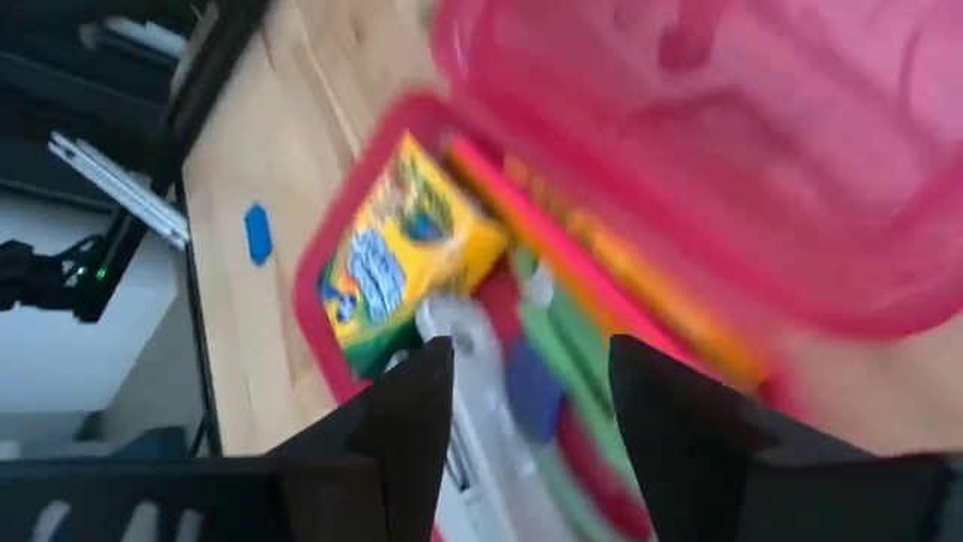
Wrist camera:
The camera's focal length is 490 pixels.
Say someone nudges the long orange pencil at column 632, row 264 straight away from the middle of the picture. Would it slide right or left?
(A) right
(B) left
(A) right
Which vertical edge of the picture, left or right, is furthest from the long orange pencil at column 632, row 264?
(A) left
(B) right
(A) left
